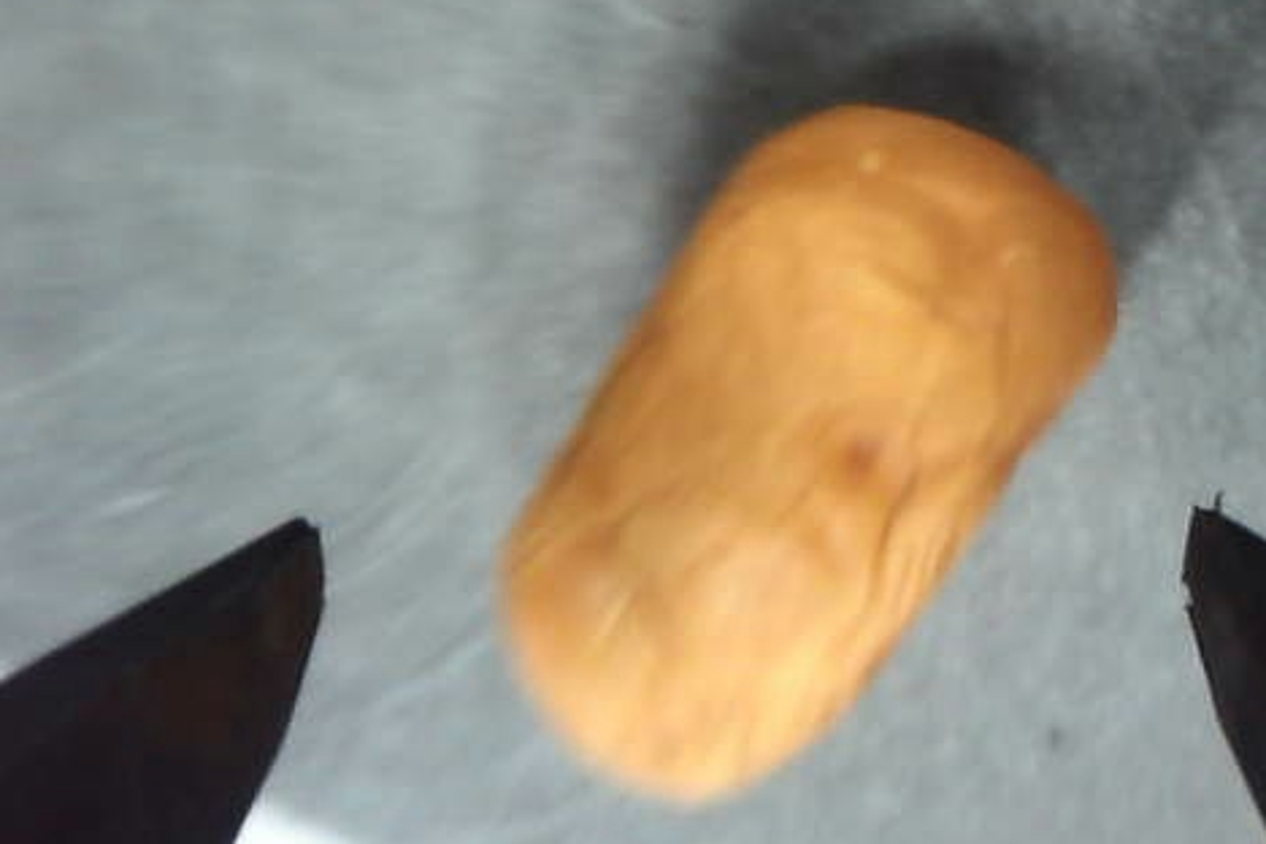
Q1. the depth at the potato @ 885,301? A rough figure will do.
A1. 13cm

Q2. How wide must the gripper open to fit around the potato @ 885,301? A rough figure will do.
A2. 4cm

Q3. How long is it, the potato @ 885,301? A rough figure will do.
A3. 8cm

